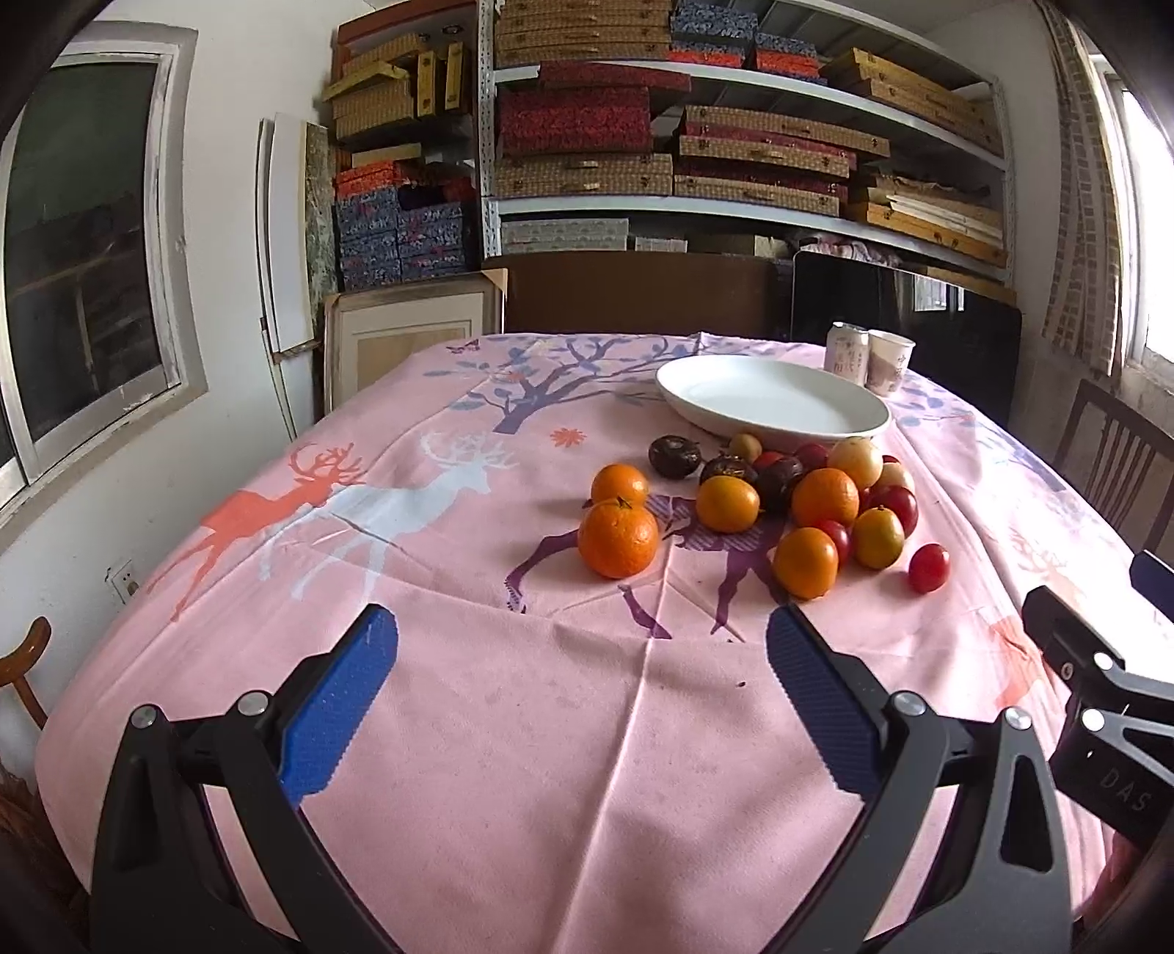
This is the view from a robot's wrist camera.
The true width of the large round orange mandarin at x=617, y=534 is 0.044 m.
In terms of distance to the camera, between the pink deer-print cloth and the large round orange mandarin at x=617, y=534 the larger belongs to the large round orange mandarin.
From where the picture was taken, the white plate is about 0.469 m away.
